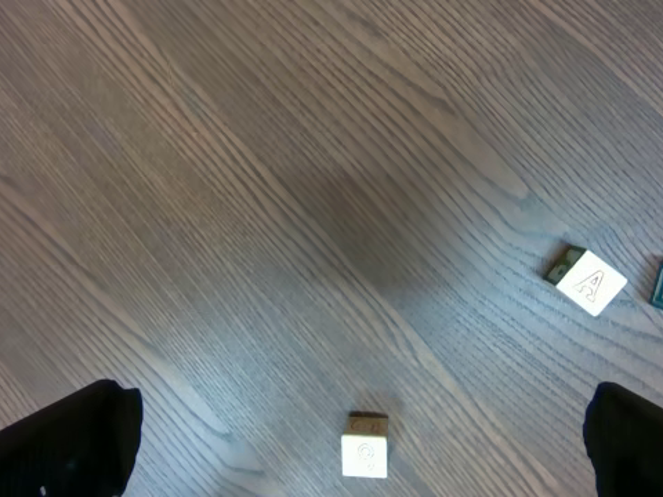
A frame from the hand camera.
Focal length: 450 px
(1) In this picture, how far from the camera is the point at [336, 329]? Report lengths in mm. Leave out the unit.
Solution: 326
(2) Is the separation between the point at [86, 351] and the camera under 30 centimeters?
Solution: No
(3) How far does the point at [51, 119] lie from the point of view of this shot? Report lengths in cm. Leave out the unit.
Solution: 35.3
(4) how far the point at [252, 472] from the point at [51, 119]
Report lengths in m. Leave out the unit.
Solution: 0.316
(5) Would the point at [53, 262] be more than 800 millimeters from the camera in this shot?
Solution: No
